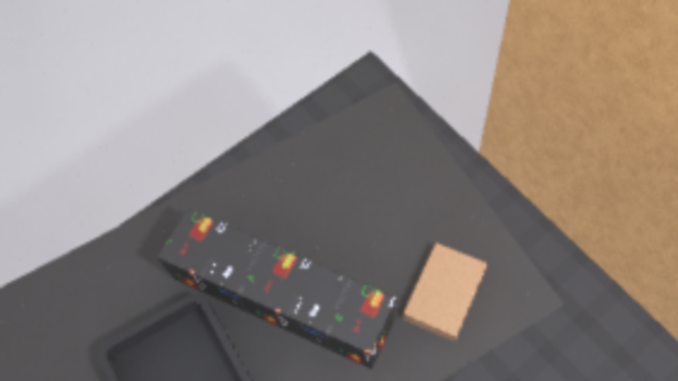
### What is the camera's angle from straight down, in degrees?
approximately 28 degrees

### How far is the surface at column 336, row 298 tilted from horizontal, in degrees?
approximately 0 degrees

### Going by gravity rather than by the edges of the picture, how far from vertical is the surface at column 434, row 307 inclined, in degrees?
approximately 90 degrees

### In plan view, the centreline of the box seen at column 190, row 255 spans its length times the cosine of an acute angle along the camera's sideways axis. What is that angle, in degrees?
approximately 26 degrees

